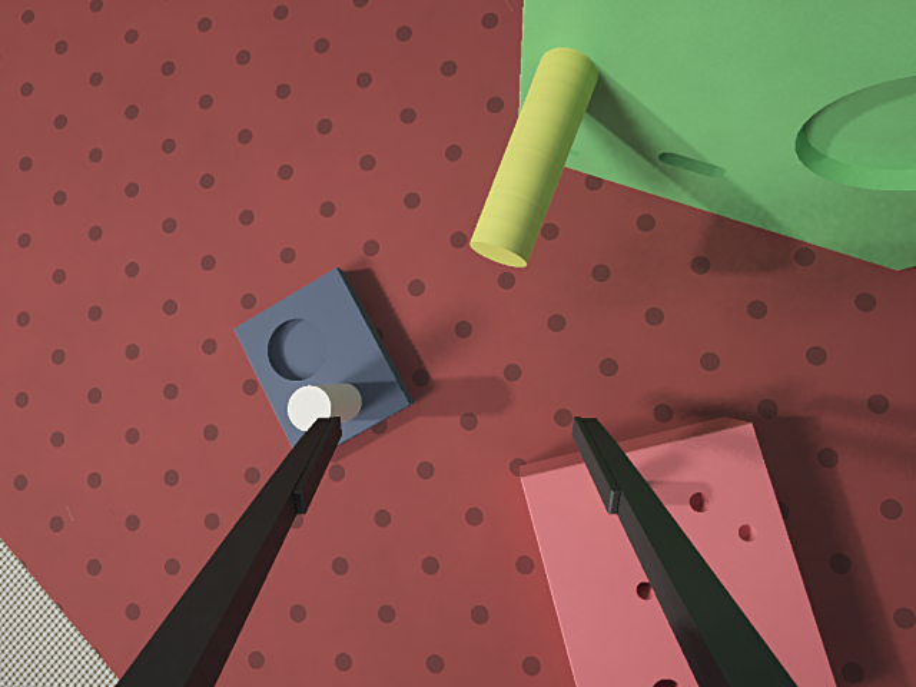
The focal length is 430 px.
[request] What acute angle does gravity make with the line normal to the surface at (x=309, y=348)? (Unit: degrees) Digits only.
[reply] 0
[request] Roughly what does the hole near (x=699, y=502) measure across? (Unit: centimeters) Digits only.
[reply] 0.8
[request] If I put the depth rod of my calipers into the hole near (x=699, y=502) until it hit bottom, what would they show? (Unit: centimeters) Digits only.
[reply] 0.8
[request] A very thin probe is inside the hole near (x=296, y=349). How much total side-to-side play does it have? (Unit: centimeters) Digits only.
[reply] 3.1
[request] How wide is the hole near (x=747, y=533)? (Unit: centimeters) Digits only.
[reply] 0.7
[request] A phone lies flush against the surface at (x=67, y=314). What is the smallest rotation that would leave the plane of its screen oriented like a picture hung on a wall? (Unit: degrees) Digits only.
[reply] 90
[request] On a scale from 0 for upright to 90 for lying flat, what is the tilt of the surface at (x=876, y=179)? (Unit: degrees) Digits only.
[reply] 68
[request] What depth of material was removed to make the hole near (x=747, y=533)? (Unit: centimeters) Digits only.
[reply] 0.4
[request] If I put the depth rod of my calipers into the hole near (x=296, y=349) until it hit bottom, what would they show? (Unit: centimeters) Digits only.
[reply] 0.4
